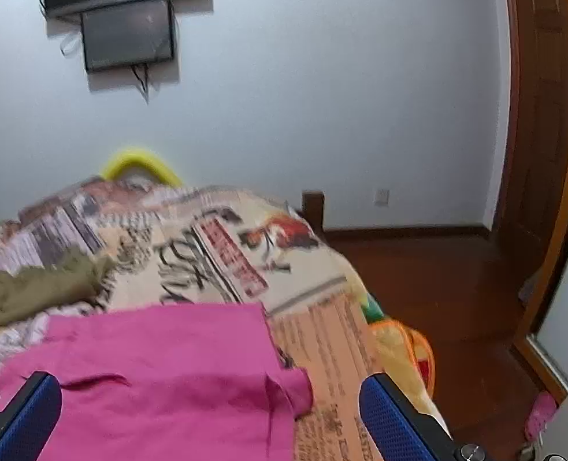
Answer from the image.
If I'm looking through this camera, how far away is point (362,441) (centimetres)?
roughly 31.1 centimetres
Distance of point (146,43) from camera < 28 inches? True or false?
false
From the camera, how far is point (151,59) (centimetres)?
roughly 132.8 centimetres
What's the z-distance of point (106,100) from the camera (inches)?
roughly 55.3 inches
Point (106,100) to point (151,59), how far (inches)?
roughly 11.4 inches
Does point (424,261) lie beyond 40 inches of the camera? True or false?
true
